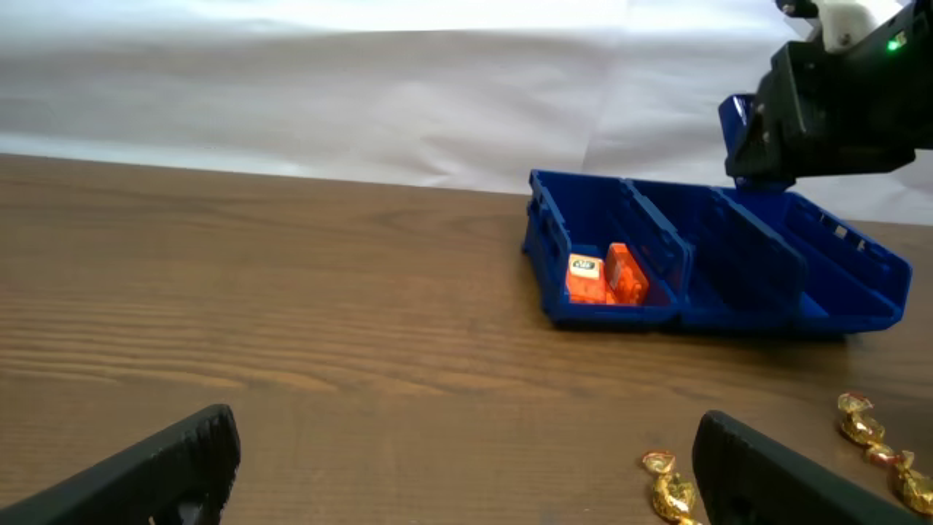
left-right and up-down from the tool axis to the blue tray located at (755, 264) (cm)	24 right, then 11 down
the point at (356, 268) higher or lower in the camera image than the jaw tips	higher
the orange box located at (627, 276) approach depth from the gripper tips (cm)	28
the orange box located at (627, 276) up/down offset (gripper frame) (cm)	11 down
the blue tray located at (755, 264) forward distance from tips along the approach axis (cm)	32
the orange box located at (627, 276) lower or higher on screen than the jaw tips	higher
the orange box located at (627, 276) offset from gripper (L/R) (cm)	12 right
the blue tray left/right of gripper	right
